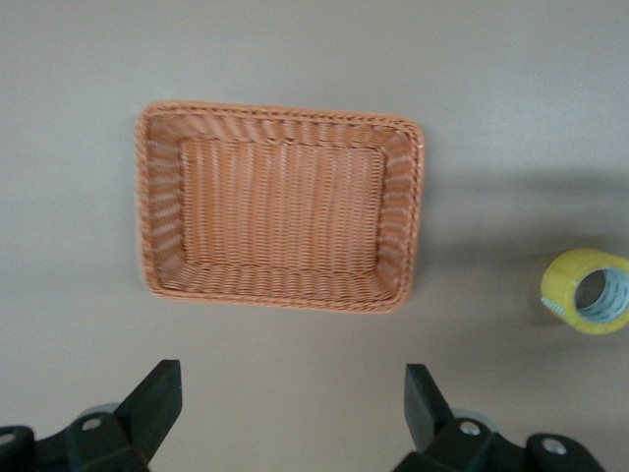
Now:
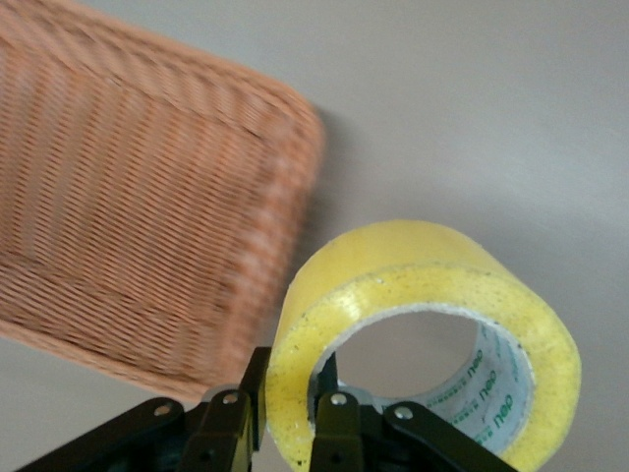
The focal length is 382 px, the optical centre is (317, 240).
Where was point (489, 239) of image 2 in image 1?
[530, 167]
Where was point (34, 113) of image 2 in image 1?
[244, 176]
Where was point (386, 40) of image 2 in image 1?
[436, 72]
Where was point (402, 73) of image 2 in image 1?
[450, 87]
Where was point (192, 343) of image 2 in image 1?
[371, 284]
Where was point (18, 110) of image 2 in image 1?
[234, 177]
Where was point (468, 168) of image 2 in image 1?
[504, 129]
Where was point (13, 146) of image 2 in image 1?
[235, 199]
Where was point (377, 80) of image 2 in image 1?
[437, 96]
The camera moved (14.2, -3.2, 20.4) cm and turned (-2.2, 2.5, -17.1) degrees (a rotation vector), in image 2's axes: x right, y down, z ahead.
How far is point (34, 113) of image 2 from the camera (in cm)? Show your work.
Same point in image 1: (244, 176)
Lens distortion: small
Without the rotation = (244, 176) rotated by (2.2, -2.5, 17.1) degrees = (251, 139)
Shift in x = 251 - 34 = 217 px
Pixels from centre = 251 - 317 = -66 px
Depth = (focal length × move right - pixels from centre × move ahead) / shift = (382 × 14.2 - (-66) × 20.4) / 217 = (5424.4 - (-1346.4)) / 217 = 6770.8 / 217 = 31.2 cm
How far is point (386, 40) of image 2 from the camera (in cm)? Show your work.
Same point in image 1: (436, 72)
Lens distortion: small
Without the rotation = (436, 72) rotated by (2.2, -2.5, 17.1) degrees = (466, 97)
Shift in x = 466 - 386 = 80 px
Pixels from centre = 466 - 317 = 149 px
Depth = (focal length × move right - pixels from centre × move ahead) / shift = (382 × 14.2 - 149 × 20.4) / 80 = (5424.4 - 3039.6) / 80 = 2384.8 / 80 = 29.8 cm
